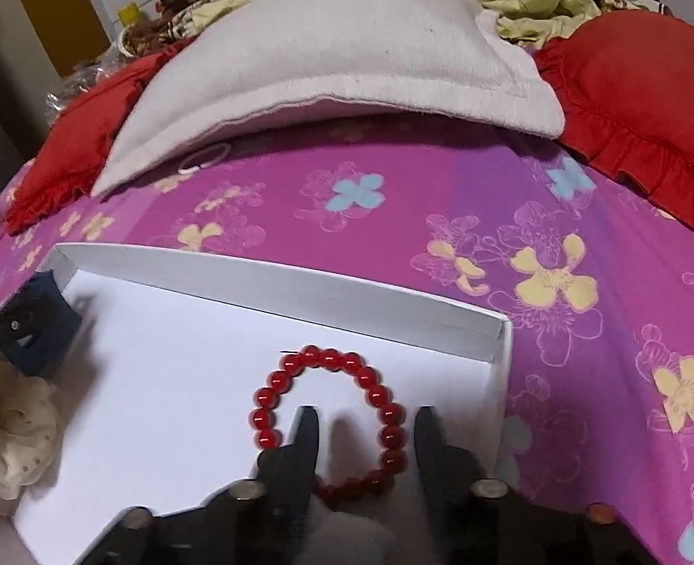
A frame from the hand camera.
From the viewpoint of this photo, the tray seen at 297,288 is 0.161 m away.
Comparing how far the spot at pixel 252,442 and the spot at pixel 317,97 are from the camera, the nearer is the spot at pixel 252,442.
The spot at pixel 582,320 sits 0.141 m from the camera.
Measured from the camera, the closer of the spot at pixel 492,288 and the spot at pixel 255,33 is the spot at pixel 492,288.
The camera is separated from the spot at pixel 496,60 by 0.204 m.
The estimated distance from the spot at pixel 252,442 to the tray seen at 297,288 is 0.068 m.
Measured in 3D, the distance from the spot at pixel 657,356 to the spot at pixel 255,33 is 0.340 m.
